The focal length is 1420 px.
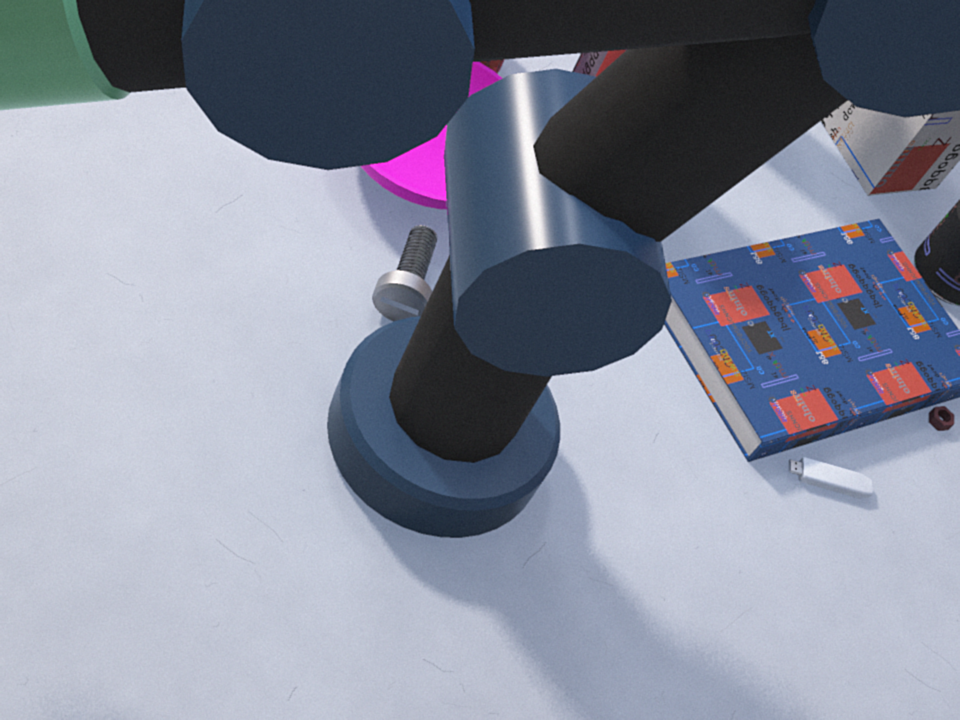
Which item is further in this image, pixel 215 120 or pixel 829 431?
pixel 829 431

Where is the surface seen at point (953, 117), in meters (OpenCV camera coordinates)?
(0.294, -0.151, 0.883)

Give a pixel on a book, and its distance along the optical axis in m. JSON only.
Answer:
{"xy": [812, 336], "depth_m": 0.809}

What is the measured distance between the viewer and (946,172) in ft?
3.087

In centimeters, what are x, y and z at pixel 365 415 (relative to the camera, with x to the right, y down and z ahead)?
(-5.3, 2.6, 66.3)

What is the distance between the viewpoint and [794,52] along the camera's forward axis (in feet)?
1.546

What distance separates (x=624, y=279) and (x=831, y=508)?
28.7 centimetres

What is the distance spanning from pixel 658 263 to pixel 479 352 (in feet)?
0.270

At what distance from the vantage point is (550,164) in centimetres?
53.6

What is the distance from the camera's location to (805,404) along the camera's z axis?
2.549 feet

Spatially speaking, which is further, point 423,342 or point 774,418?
point 774,418

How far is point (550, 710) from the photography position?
0.645m

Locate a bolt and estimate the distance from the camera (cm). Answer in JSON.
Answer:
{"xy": [407, 281], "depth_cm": 72.4}

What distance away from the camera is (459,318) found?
0.551 m

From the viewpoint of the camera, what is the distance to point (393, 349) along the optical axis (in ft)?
2.265

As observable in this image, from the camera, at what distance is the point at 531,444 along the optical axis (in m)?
0.683

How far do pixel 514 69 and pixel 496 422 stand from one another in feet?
1.081

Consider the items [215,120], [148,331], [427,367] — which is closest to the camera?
[215,120]

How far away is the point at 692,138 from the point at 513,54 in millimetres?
88
